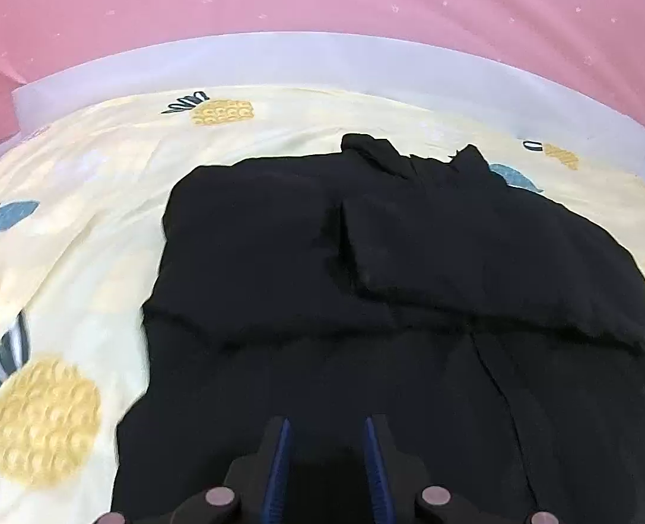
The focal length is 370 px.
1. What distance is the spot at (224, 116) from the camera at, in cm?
60.7 centimeters
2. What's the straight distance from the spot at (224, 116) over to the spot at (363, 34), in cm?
32.6 centimeters
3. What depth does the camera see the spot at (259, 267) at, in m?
0.267 meters
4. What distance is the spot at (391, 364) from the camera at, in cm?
22.6 centimeters
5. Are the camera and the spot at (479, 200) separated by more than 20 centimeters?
yes
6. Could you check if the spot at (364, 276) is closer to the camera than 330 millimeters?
yes
